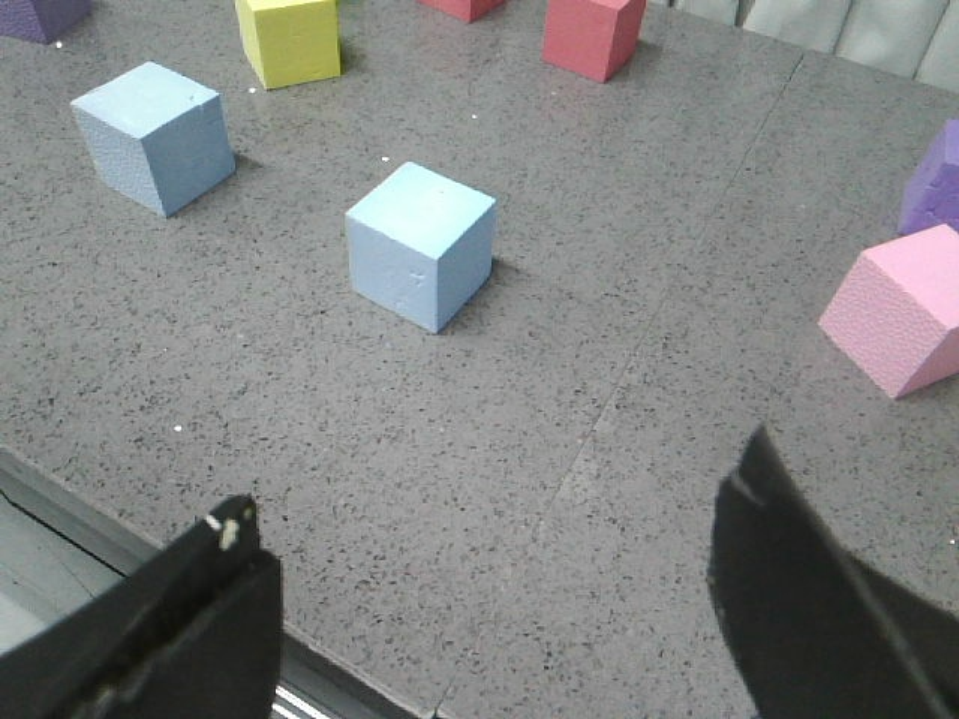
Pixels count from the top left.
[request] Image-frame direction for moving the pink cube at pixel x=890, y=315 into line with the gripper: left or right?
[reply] left
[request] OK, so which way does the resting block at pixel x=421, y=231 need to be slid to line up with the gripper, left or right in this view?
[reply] right
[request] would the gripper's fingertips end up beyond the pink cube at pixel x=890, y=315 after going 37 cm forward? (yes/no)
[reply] yes
